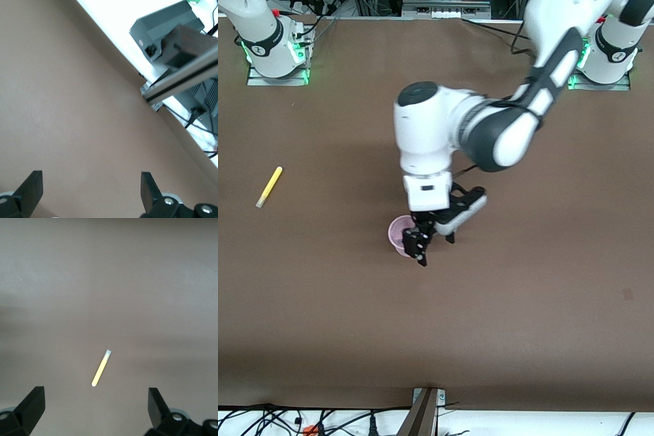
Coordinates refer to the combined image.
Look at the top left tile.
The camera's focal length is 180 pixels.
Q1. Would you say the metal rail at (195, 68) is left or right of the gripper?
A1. I'm going with right.

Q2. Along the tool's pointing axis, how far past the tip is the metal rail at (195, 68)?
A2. About 17 cm.

